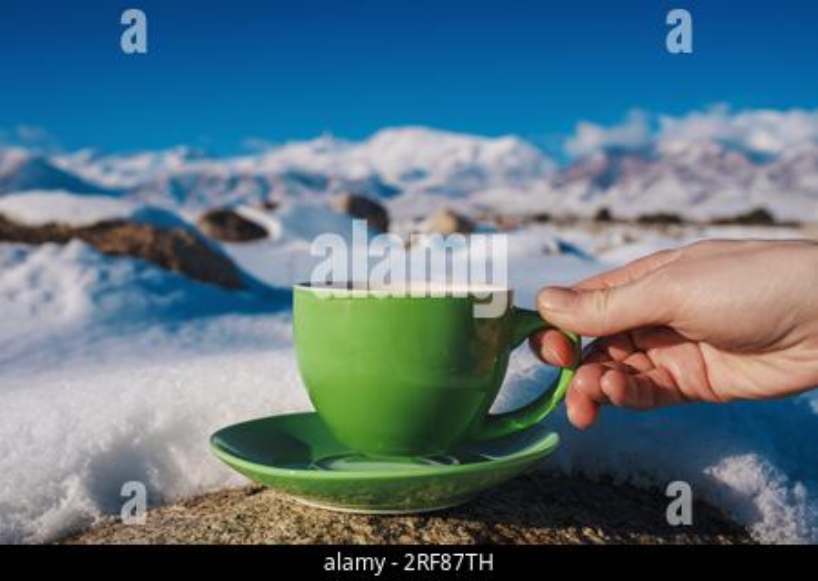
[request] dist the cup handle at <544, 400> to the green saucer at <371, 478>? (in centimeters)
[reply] approx. 11.7 centimeters
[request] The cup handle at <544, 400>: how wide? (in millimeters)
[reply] approx. 32 millimeters
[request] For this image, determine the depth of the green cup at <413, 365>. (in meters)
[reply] approx. 0.529 meters
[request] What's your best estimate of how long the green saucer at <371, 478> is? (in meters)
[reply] approx. 0.141 meters
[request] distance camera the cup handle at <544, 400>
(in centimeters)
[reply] approx. 57.2 centimeters
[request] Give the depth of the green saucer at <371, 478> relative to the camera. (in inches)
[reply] approx. 19.1 inches
